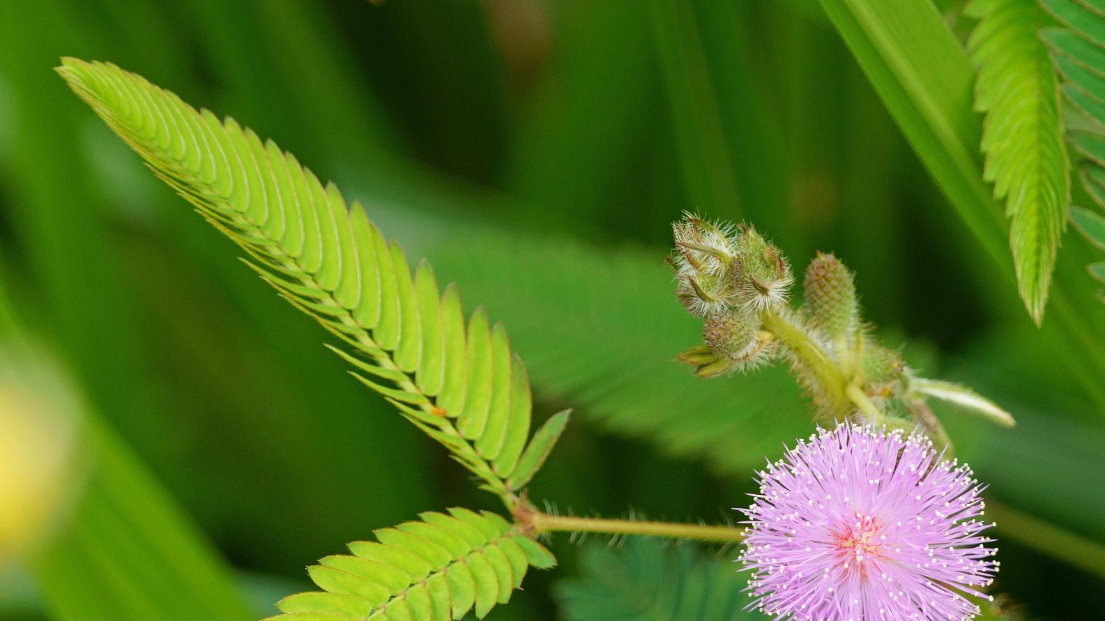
> Estimate how far from the lens the hairy flower bud cluster seen at (804, 332) is. Roughly is fine. Say it as you would aloud.
Twelve centimetres.
> Answer this for the image: the spot at pixel (705, 80) closer to the camera than the light green fern-like leaf seen at (332, 274)?
No.
> please estimate depth for the pink puffball flower
Roughly is fine. Say it as you would aloud.
Eleven centimetres.
> What's the camera's distance to the spot at pixel (371, 614)? Roughly is fine. Say it as you would aloud.
Eleven centimetres.
> Report the depth value at the spot at pixel (397, 325). Roughly is fine. Say it as you would aloud.
Twelve centimetres.
> In three-dimensional space, how far apart are the spot at pixel (397, 325) and the pink puffball flower seen at (865, 549)? Roughly is fine. Say it as you would aloud.
Four centimetres.
